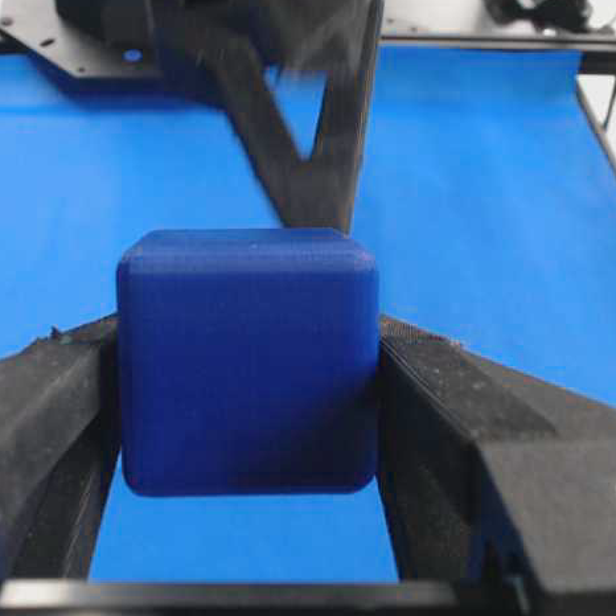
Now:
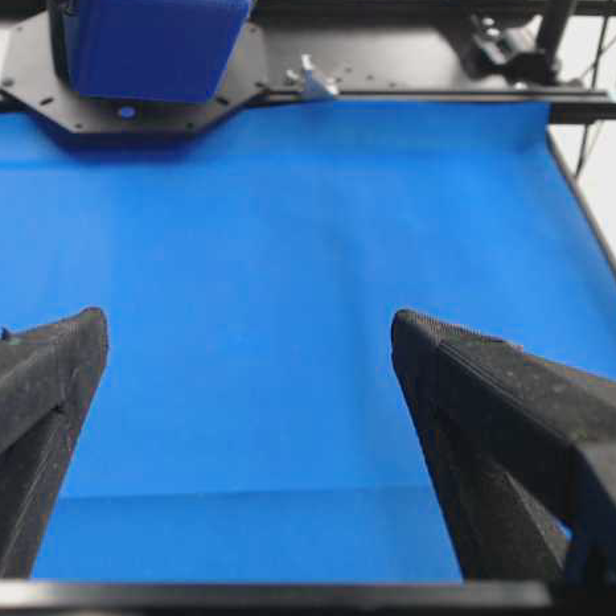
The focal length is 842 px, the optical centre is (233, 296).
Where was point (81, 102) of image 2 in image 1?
[83, 44]
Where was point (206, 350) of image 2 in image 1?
hidden
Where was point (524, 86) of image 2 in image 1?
[553, 33]
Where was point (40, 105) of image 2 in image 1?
[40, 46]
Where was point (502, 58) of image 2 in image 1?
[531, 2]
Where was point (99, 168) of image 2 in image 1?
[103, 115]
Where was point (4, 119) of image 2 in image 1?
[3, 61]
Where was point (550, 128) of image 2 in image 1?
[580, 78]
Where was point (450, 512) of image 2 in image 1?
on the gripper
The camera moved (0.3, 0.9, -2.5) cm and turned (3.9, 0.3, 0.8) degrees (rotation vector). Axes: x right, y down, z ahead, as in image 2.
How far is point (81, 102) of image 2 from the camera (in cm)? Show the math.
In image 1: (83, 44)
Lens distortion: small
Corrected for the turn = (83, 44) rotated by (-3.9, -0.3, -0.8) degrees = (78, 107)
Shift in y = 107 - 102 = 5 px, too small to triangulate
Depth ≈ 60.3 cm
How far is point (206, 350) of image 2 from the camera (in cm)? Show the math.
In image 1: hidden, so can't triangulate
Depth ≈ 48.6 cm
